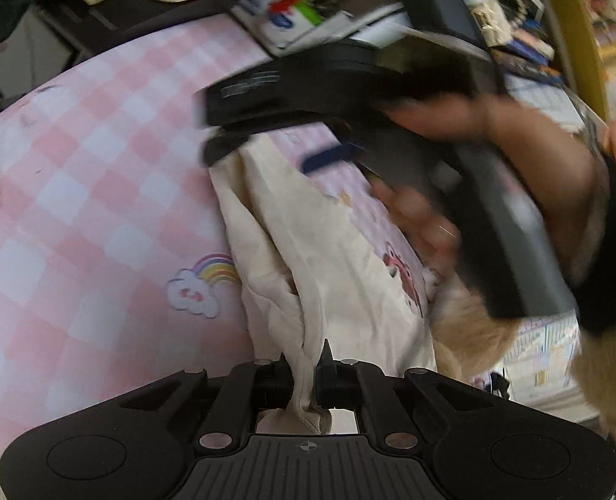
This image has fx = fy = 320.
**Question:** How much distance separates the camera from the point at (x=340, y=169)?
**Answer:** 52.1 cm.

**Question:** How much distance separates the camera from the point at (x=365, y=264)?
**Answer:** 39.5 cm.

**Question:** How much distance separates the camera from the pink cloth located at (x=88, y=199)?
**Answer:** 14.5 cm.

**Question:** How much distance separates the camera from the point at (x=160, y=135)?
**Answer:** 20.9 cm.

